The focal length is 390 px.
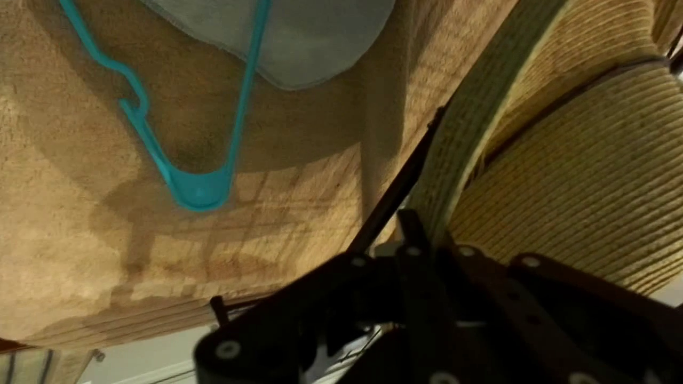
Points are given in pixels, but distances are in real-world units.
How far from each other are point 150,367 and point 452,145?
1749 millimetres

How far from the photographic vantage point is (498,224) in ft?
0.62

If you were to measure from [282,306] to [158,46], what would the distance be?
0.23 meters

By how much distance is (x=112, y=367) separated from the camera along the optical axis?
4.865ft

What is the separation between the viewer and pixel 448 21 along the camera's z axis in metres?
0.37

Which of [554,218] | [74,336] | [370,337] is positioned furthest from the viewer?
[74,336]

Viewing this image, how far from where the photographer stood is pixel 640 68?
0.19 metres

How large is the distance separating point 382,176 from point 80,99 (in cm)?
31.0

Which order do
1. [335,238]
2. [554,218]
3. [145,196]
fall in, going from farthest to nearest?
[335,238]
[145,196]
[554,218]

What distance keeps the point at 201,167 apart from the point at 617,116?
30.4 cm

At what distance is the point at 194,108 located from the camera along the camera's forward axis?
0.30 metres

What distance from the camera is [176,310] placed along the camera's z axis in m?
0.49

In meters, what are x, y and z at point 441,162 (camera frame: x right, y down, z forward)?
(0.036, -0.011, 0.143)

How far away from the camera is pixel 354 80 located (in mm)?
366

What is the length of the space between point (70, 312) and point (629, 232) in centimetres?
47.5

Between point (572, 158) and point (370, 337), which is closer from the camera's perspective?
point (370, 337)

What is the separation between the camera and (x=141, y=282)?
420mm

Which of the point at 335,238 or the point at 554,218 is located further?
the point at 335,238

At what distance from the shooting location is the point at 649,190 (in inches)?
6.89

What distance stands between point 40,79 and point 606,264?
32.2 cm

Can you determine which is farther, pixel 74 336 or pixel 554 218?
pixel 74 336

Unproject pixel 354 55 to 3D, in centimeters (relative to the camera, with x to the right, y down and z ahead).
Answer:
(0.8, -11.2, 31.8)

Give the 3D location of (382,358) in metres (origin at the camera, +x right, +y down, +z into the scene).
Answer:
(0.008, 0.036, 0.085)
